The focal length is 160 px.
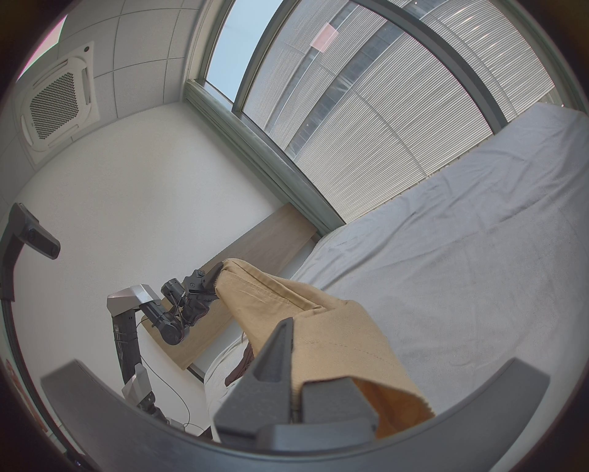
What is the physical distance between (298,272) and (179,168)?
136.8 centimetres

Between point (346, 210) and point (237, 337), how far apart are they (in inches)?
51.03

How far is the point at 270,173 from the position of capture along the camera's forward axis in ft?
4.605

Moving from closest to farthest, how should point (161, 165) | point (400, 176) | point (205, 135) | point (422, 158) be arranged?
point (422, 158) → point (400, 176) → point (161, 165) → point (205, 135)

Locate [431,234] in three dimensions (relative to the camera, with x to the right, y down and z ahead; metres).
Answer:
(0.434, -0.007, 0.405)

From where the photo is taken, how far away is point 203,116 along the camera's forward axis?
1486 millimetres

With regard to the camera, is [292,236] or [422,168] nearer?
[422,168]

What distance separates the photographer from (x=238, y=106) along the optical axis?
1355 millimetres

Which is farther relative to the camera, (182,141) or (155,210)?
(182,141)

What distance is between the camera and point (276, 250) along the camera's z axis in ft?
4.106

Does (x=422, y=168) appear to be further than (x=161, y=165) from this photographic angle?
No

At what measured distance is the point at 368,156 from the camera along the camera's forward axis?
1.019 metres

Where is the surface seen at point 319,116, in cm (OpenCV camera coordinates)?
(20.1, -93.4, 105.2)

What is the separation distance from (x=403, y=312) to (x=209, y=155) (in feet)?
5.946

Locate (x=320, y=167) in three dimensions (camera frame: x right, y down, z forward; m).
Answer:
(0.227, -0.599, 1.311)

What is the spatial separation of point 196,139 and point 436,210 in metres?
2.024

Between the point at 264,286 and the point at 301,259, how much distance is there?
1.210 m

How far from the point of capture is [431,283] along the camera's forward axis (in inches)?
11.22

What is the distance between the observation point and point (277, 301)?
0.691ft

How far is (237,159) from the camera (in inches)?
59.64

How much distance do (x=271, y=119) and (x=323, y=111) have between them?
56.0 centimetres

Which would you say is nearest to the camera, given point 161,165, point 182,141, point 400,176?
point 400,176

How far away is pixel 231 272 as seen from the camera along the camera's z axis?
0.275 m
